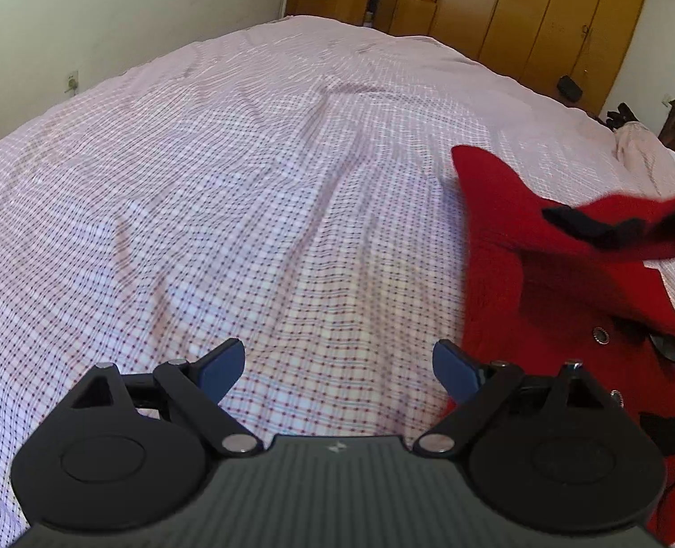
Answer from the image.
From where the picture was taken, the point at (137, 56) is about 47.1 in away.
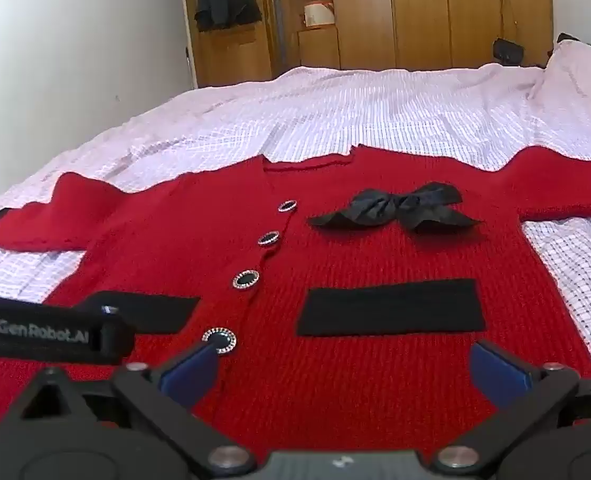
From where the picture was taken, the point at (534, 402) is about 2.4 in away.
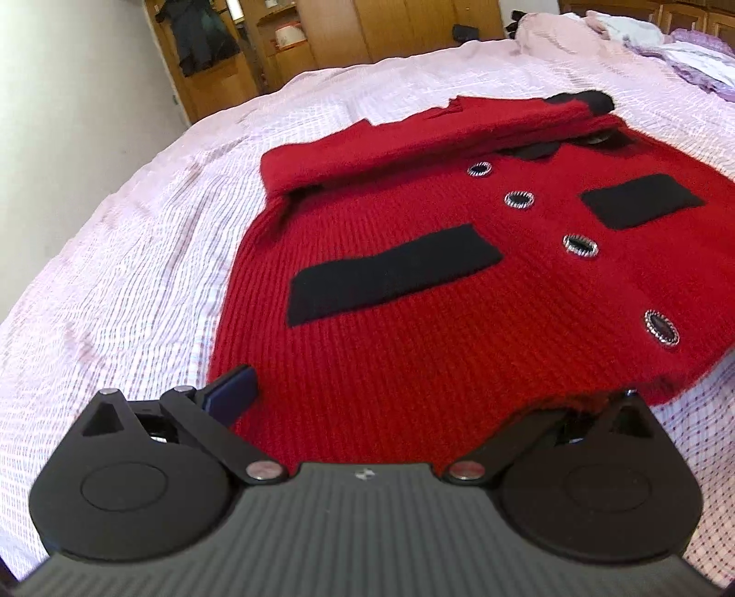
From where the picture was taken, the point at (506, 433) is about 2.9 in away.
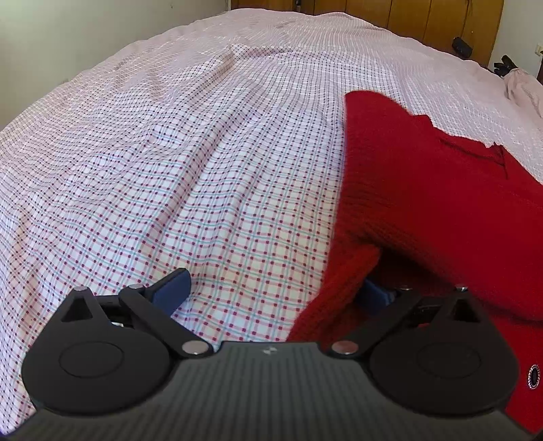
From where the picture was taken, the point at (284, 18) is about 30.0 in away.
